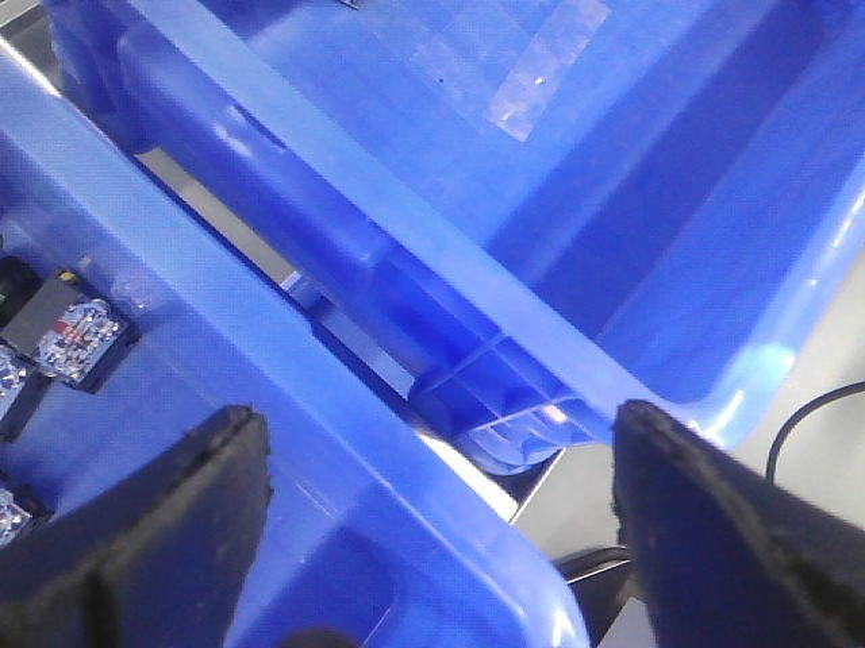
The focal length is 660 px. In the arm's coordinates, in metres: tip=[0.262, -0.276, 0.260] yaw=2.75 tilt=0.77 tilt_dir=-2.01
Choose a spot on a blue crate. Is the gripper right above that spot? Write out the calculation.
Blue crate: pixel (383, 577)
Spot straight below the gripper: (412, 515)
Gap right in the picture ~ -0.003 m
Gap up in the picture ~ -0.011 m
Picture right, in the arm's axes = (cos(yaw), sin(yaw)) = (cos(2.75), sin(2.75)) = (-0.924, 0.382)
Picture up, in the arm's axes = (-sin(yaw), cos(yaw)) = (-0.382, -0.924)
Move = gap right * picture right + gap up * picture up = -0.003 * (-0.924, 0.382) + (-0.011) * (-0.382, -0.924) = (0.007, 0.009) m
Target = tip + move = (0.262, -0.276) + (0.007, 0.009) = (0.269, -0.267) m
Length of the move = sqrt(0.007**2 + 0.009**2) = 0.011 m
Lined up (within 0.02 m)? 0.011 < 0.02, so yes
